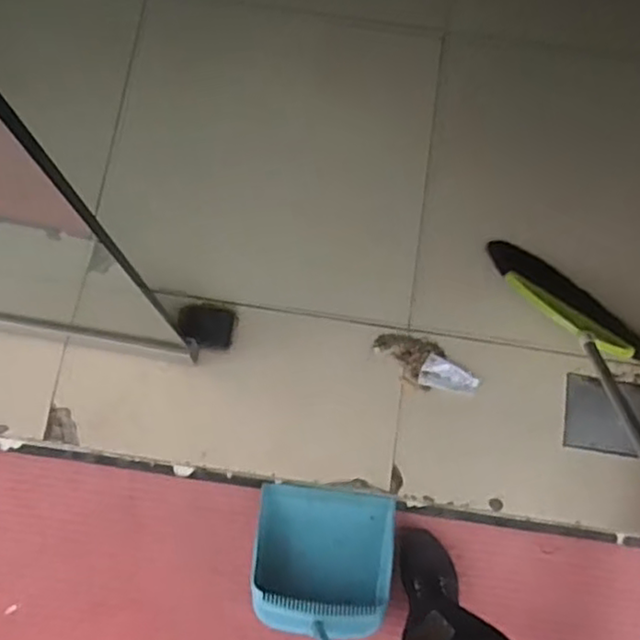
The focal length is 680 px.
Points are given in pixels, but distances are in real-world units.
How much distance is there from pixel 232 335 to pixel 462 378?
41.6cm

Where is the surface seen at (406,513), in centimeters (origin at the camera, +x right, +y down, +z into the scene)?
(15.7, 35.1, 122.5)

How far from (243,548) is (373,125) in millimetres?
863

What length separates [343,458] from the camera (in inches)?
46.43

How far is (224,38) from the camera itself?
4.580 feet

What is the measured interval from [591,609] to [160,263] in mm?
991

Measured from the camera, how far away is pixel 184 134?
1.378m

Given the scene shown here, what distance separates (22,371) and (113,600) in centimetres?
43.0

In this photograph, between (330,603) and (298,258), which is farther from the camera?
(298,258)

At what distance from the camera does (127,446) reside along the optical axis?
1.174 metres

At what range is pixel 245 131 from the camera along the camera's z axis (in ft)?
4.603

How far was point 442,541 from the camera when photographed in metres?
1.217

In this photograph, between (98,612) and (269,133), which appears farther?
(269,133)

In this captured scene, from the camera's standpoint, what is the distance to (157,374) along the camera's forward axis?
3.846ft

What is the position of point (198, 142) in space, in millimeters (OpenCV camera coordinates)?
(-250, -364, 1385)

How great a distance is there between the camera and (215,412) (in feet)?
3.889

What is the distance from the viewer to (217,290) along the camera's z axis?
1.242 meters

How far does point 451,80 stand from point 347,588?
98.2 centimetres

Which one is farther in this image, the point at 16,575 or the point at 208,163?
the point at 208,163

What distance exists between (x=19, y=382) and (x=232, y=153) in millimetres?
610

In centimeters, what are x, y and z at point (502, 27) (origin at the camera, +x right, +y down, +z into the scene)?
(36.4, -58.5, 135.0)
